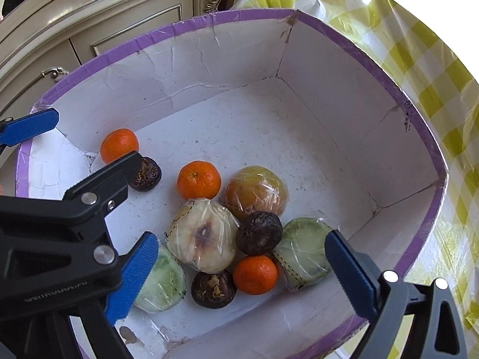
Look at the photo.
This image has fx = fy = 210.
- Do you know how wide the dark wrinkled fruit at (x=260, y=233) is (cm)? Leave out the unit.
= 4.1
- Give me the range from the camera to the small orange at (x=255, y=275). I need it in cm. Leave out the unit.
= 15.8
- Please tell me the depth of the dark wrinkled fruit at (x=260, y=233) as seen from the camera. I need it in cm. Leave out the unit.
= 16.3
